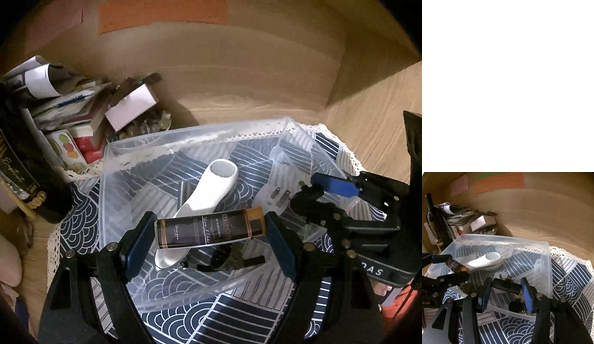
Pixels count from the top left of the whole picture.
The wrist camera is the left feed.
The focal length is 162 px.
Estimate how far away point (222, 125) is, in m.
0.190
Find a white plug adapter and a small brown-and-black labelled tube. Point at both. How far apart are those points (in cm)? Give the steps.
White plug adapter: pixel (274, 196), depth ~ 17.3 cm
Small brown-and-black labelled tube: pixel (211, 229), depth ~ 10.3 cm
Gap in the image plane ~ 7.3 cm
Depth gap = 17.3 - 10.3 = 7.0 cm
Straight-line distance = sqrt(gap in the image plane**2 + depth gap**2) = sqrt(7.3**2 + 7.0**2) = 10.1 cm
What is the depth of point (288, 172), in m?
0.246
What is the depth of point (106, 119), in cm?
18.9
